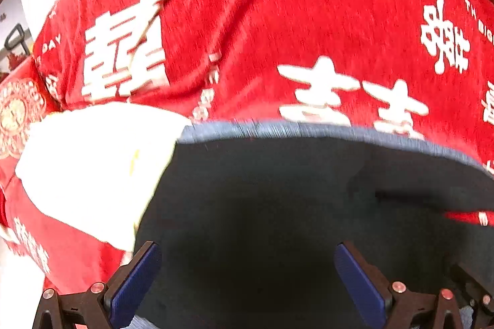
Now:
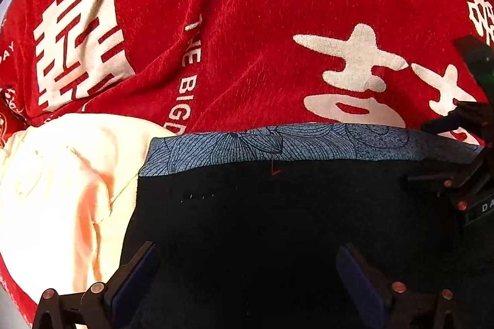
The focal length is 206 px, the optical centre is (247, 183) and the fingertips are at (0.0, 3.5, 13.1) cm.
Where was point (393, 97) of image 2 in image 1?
[345, 108]
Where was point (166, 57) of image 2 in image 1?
[193, 75]
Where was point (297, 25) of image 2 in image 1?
[281, 59]
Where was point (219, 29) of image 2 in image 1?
[230, 60]
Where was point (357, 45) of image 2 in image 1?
[319, 72]
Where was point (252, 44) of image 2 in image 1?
[251, 71]
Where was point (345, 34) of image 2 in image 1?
[312, 64]
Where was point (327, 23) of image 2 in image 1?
[300, 57]
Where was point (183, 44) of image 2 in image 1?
[206, 67]
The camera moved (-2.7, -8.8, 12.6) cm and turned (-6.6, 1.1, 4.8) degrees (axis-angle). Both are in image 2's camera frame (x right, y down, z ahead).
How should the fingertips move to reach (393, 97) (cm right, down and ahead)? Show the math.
Match in image 1: (345, 108)
Lens distortion: too large to triangulate
Estimated depth ≈ 21.0 cm
Right of the camera ≈ 19.8 cm
Down from the camera ≈ -11.6 cm
From the fingertips = (right, down, depth) - fingertips = (19.8, -11.6, 21.0) - (0.0, 3.5, 13.1) = (19.8, -15.1, 7.9) cm
If I closed now, would that point be between the fingertips? no
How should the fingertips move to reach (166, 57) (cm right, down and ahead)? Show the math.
Match in image 1: (193, 75)
Lens distortion: too large to triangulate
Estimated depth ≈ 23.9 cm
Right of the camera ≈ -11.7 cm
Down from the camera ≈ -18.1 cm
From the fingertips = (right, down, depth) - fingertips = (-11.7, -18.1, 23.9) - (0.0, 3.5, 13.1) = (-11.7, -21.6, 10.8) cm
If I closed now, would that point be between the fingertips? no
